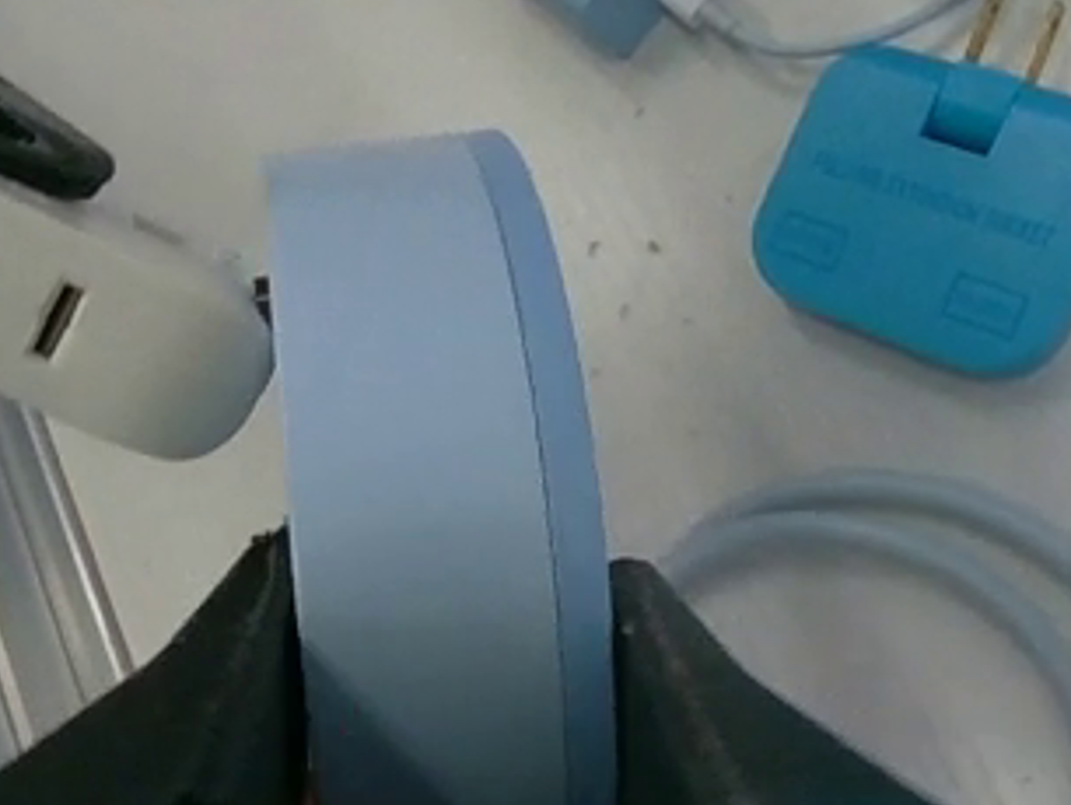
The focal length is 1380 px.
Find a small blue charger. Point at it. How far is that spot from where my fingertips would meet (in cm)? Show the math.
Where the fingertips would meet: pixel (466, 586), depth ~ 14.9 cm
Small blue charger: pixel (946, 204), depth ~ 26.4 cm
Ahead = object depth - fingertip depth = 26.4 - 14.9 = 11.5 cm
Right of the fingertips ~ 9.1 cm
Down from the fingertips ~ -6.0 cm
Distance = sqrt(ahead**2 + right**2 + down**2) = sqrt(11.5**2 + 9.1**2 + (-6.0)**2) = 15.8 cm
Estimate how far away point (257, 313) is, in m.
0.124
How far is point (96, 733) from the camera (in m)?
0.094
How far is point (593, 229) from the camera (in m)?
0.324
